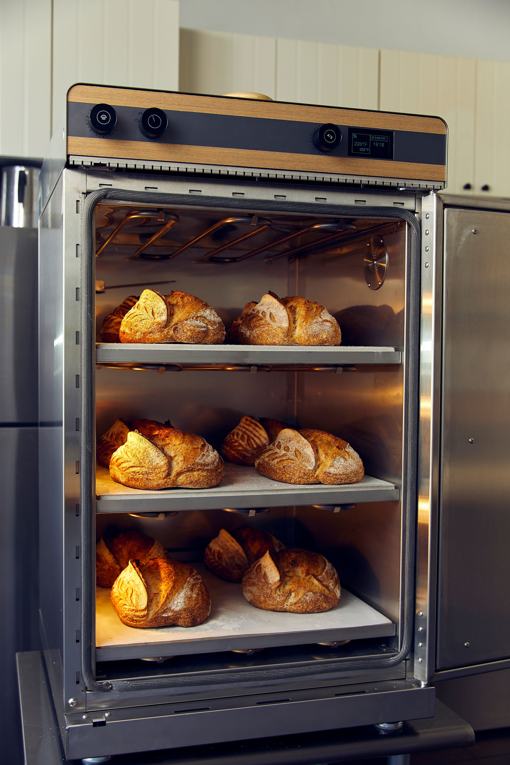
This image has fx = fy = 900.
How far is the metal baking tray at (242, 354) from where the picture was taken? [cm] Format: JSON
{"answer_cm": 160.3}

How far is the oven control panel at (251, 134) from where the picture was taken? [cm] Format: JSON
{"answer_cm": 152.4}

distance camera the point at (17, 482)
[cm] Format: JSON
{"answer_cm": 204.6}

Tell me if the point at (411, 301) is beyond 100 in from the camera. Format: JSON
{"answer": false}

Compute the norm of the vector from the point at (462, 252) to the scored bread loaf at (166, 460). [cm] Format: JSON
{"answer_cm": 65.5}

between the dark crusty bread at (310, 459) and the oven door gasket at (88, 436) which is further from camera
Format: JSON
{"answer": "dark crusty bread"}

